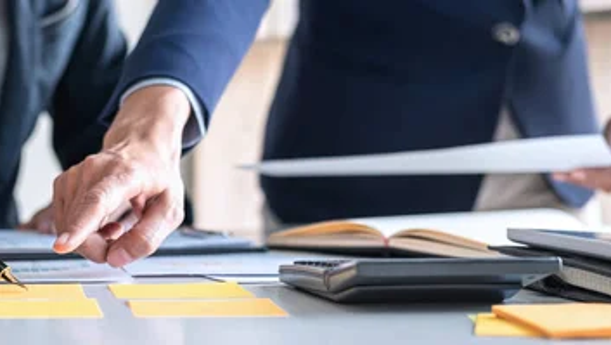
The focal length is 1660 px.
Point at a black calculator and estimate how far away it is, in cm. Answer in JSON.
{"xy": [416, 278], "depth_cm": 86.9}
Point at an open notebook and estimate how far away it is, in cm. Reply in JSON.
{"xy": [419, 233], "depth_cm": 120.7}
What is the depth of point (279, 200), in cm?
170.0
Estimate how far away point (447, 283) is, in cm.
87.6
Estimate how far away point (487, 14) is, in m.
1.530
